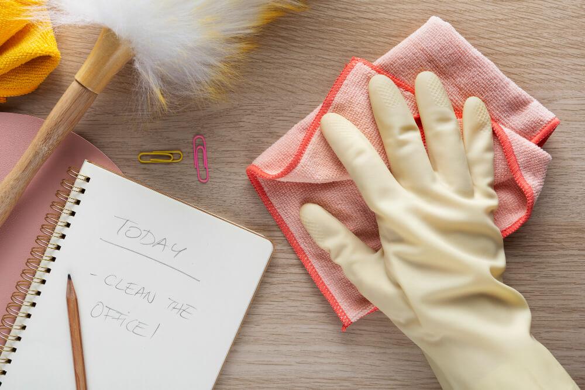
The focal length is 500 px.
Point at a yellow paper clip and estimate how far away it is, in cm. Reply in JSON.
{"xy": [161, 153], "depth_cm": 36.0}
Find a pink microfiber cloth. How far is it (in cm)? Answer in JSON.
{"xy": [350, 99], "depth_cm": 34.4}
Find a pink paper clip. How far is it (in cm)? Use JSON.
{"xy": [203, 156], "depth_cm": 36.0}
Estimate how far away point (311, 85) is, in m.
0.357
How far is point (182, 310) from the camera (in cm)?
36.0
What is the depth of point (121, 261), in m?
0.359
